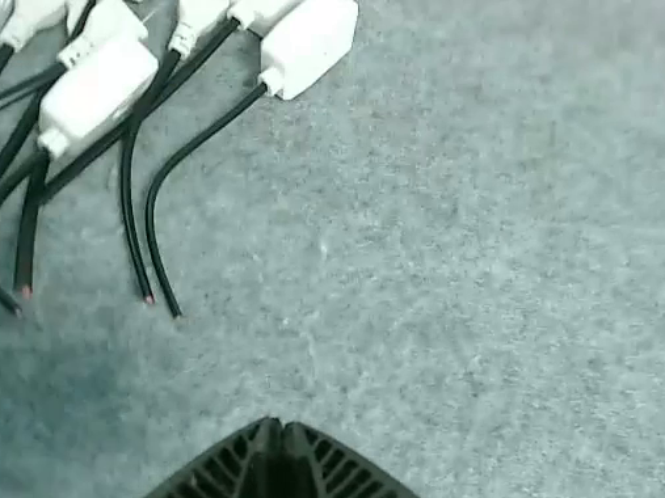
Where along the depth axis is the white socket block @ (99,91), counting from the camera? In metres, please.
0.231
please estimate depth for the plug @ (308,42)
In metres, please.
0.258
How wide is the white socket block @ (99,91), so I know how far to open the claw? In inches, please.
1.1
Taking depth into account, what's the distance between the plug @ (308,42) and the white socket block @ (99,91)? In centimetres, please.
9.1
